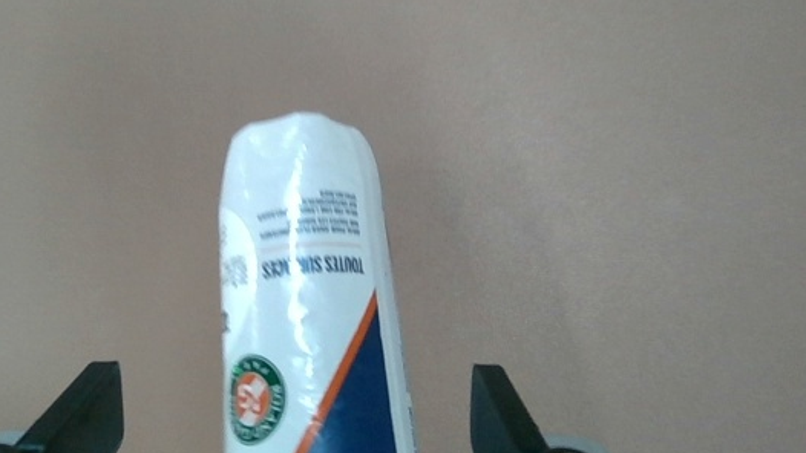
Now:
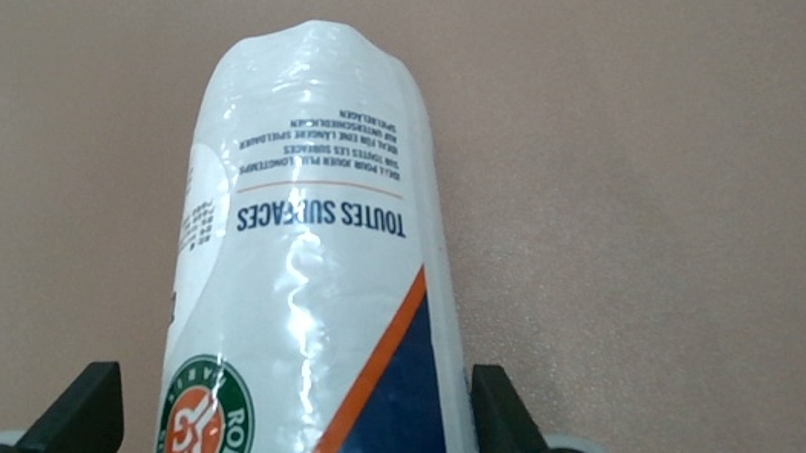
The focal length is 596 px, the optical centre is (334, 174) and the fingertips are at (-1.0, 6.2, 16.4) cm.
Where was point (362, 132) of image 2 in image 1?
[334, 204]
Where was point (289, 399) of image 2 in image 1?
[303, 378]
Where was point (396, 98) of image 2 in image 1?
[355, 170]
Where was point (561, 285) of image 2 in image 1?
[469, 272]
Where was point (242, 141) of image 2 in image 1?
[259, 214]
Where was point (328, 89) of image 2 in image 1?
[311, 174]
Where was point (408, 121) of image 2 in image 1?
[364, 187]
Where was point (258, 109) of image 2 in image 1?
[266, 190]
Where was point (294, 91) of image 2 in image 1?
[290, 176]
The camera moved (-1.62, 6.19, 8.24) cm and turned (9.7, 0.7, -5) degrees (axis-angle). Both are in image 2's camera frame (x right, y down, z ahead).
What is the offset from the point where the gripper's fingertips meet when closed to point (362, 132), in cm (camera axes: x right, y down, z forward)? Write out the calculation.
Same point in image 1: (334, 204)
Lens distortion: small
With the camera's turn undone = (334, 204) rotated by (-9.7, -0.7, 5) degrees = (319, 306)
Shift in y = 306 - 132 = 174 px
Pixels from centre = 306 - 174 = 132 px
Depth = (focal length * move down - pixels from centre * move ahead) / shift = (596 * 6.19 - 132 * 8.24) / 174 = (3689.24 - 1087.68) / 174 = 2601.56 / 174 = 15.0 cm
Right of the camera = (x - centre x) * depth / focal length = (362 - 334) * 15.0 / 596 = 0.7 cm
Down from the camera = (y - centre y) * depth / focal length = (132 - 174) * 15.0 / 596 = -1.1 cm
Offset = (right, down, depth) - fingertips = (0.7, -1.1, 15.0) - (-1.0, 6.2, 16.4) = (1.7, -7.3, -1.4) cm
Would closing now pinch that exact spot? no
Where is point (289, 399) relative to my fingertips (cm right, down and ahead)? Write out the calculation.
Same point in image 1: (303, 378)
Lens distortion: small
With the camera's turn undone = (303, 378) rotated by (-9.7, -0.7, 5) degrees = (269, 495)
Shift in y = 495 - 399 = 96 px
Pixels from centre = 495 - 174 = 321 px
Depth = (focal length * move down - pixels from centre * move ahead) / shift = (596 * 6.19 - 321 * 8.24) / 96 = (3689.24 - 2645.04) / 96 = 1044.2 / 96 = 10.9 cm
Right of the camera = (x - centre x) * depth / focal length = (289 - 334) * 10.9 / 596 = -0.8 cm
Down from the camera = (y - centre y) * depth / focal length = (399 - 174) * 10.9 / 596 = 4.1 cm
Offset = (right, down, depth) - fingertips = (-0.8, 4.1, 10.9) - (-1.0, 6.2, 16.4) = (0.2, -2.1, -5.5) cm
Would closing now pinch that exact spot? no
